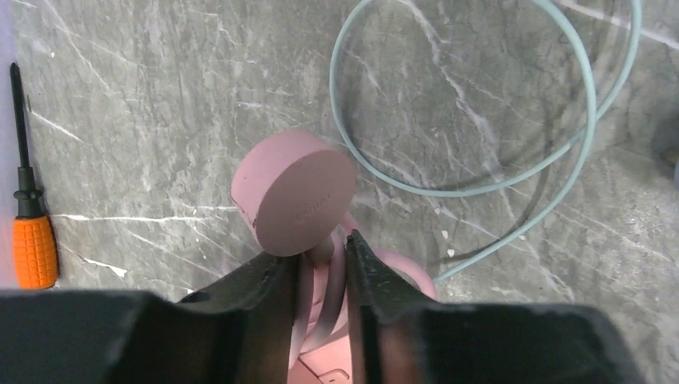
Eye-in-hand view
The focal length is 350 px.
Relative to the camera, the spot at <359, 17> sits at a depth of 7 inches.
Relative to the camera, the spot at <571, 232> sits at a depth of 6 inches.
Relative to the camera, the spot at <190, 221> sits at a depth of 10 inches.
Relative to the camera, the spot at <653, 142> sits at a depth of 6 inches.
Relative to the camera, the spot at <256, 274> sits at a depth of 4 inches.
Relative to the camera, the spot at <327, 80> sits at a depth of 7 inches.
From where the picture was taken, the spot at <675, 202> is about 6 inches away.
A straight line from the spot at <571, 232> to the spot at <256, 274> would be 6 inches long.
